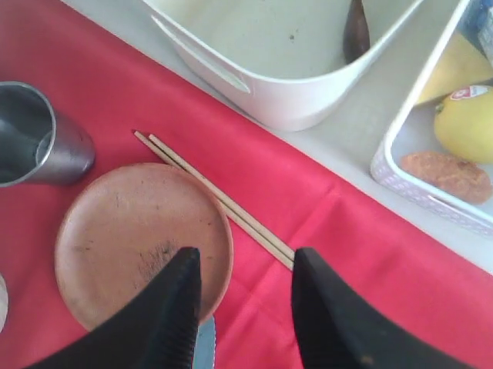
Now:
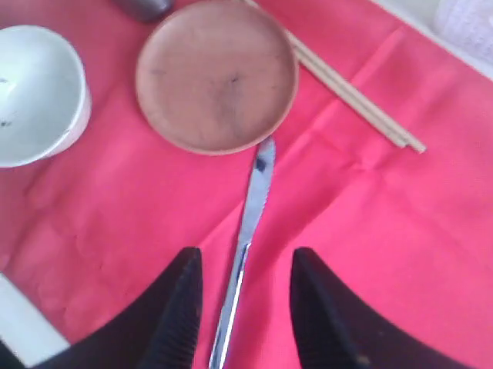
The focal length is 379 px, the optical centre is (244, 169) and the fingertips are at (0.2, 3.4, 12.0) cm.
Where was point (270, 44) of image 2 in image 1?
[201, 210]
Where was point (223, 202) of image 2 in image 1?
out of view
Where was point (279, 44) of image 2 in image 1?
[210, 210]
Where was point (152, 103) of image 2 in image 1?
[76, 288]
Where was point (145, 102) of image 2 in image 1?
[67, 288]
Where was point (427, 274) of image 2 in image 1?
out of view
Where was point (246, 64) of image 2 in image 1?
[177, 233]
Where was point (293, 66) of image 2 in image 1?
[227, 234]
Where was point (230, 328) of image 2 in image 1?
out of view
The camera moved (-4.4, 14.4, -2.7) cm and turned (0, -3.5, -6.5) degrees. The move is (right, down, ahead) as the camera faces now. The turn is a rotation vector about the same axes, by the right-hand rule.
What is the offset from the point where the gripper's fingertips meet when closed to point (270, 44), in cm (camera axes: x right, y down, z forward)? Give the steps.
Match in image 1: (201, 210)
Lens distortion: small
Without the rotation = (201, 210) rotated by (0, 3.5, 6.5) degrees = (220, 206)
Shift in y = 206 − 44 = 162 px
Pixels from centre = 206 − 169 = 37 px
Depth = (focal length × move down − pixels from centre × move ahead) ÷ shift = (379 × 14.4 − 37 × (-2.7)) ÷ 162 = (5457.6 − (-99.9)) ÷ 162 = 5557.5 ÷ 162 = 34.3 cm
Right of the camera = (x − centre x) × depth ÷ focal length = (270 − 244) × 34.3 ÷ 379 = 2.4 cm
Down from the camera = (y − centre y) × depth ÷ focal length = (44 − 169) × 34.3 ÷ 379 = -11.3 cm
From the fingertips = (right, down, depth) − fingertips = (2.4, -11.3, 34.3) − (0.2, 3.4, 12.0) = (2.2, -14.7, 22.3) cm
Between the fingers? no
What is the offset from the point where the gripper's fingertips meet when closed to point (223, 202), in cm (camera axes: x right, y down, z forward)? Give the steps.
Match in image 1: out of view, so can't triangulate
Depth by eye ≈ 33.2 cm
Right of the camera = (x − centre x) × depth ÷ focal length = (223 − 244) × 33.2 ÷ 379 = -1.8 cm
Down from the camera = (y − centre y) × depth ÷ focal length = (202 − 169) × 33.2 ÷ 379 = 2.9 cm
From the fingertips = (right, down, depth) − fingertips = (-1.8, 2.9, 33.2) − (0.2, 3.4, 12.0) = (-2.0, -0.5, 21.2) cm
Between the fingers? no
